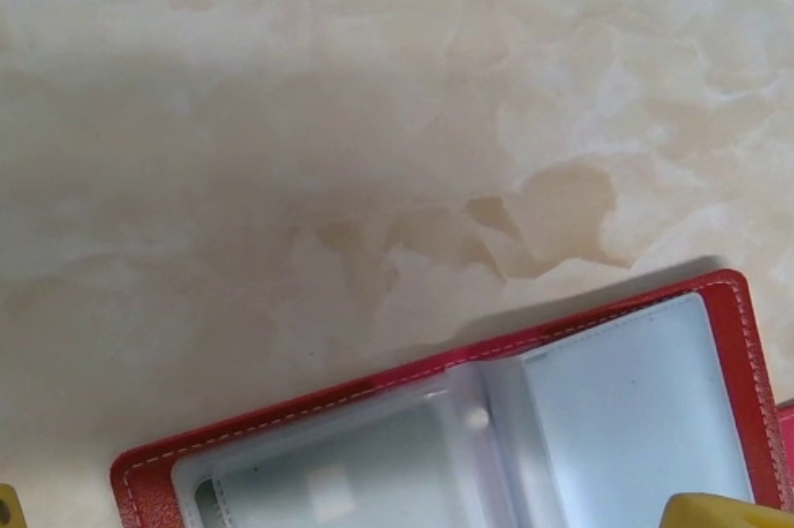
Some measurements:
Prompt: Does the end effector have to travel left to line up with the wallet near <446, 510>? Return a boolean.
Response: false

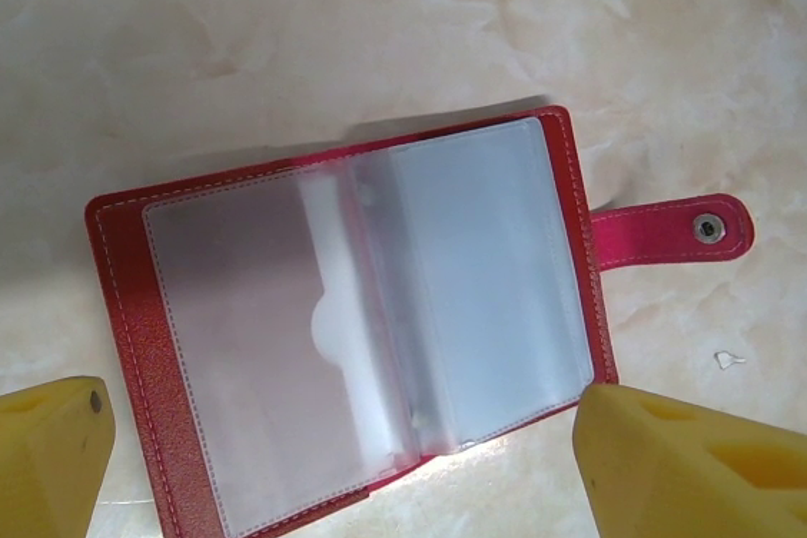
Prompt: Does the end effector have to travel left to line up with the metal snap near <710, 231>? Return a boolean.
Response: false

